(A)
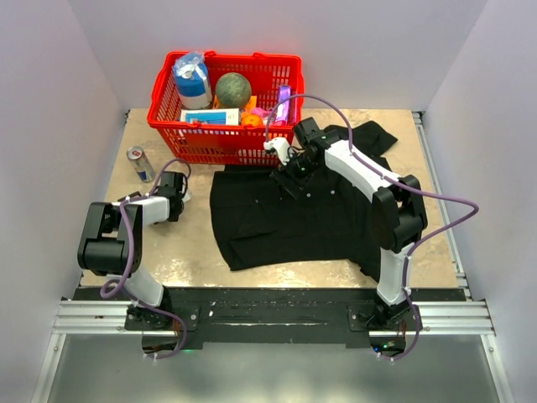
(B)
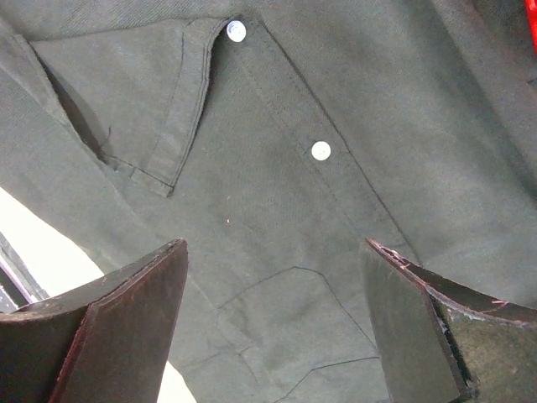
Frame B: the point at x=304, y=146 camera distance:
21.3 centimeters
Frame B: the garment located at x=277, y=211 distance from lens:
23.2 centimeters
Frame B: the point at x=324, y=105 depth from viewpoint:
20.3 centimeters
